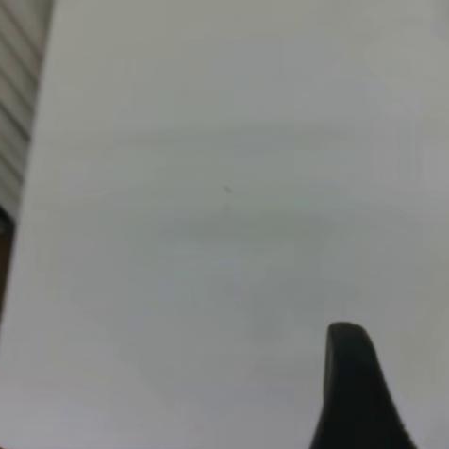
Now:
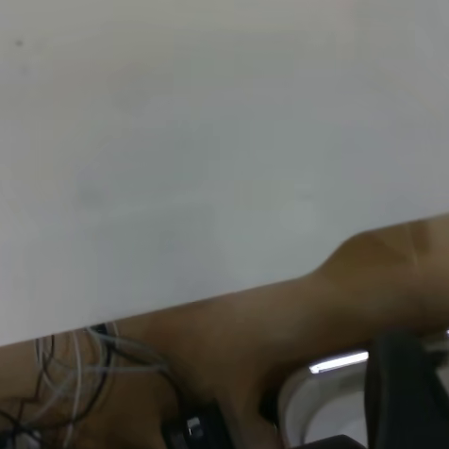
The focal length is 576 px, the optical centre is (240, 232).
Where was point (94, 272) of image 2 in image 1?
[258, 403]
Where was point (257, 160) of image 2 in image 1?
[430, 329]
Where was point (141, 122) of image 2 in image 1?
[325, 275]
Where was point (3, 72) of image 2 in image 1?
[219, 216]
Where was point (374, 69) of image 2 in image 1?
out of view
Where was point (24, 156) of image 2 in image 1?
[220, 286]
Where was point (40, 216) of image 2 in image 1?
[221, 341]
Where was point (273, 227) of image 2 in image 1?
[438, 398]
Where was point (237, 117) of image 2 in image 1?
[415, 285]
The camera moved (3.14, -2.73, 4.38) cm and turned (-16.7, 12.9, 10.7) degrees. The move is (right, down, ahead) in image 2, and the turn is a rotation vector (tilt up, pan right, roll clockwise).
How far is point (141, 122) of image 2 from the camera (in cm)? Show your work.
In image 1: (325, 275)
Lens distortion: small
Without the rotation = (325, 275) rotated by (16.7, -12.9, -10.7) degrees = (185, 101)
Disparity in x = 185 - 141 = 44 px
Pixels from centre = 185 - 240 = -55 px
Depth = (focal length × move right - pixels from centre × move ahead) / disparity = (576 × 3.14 - (-55) × 4.38) / 44 = (1808.64 - (-240.9)) / 44 = 2049.54 / 44 = 46.6 cm
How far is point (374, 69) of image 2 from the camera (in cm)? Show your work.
In image 1: out of view, so can't triangulate
Estimated depth ≈ 48.7 cm
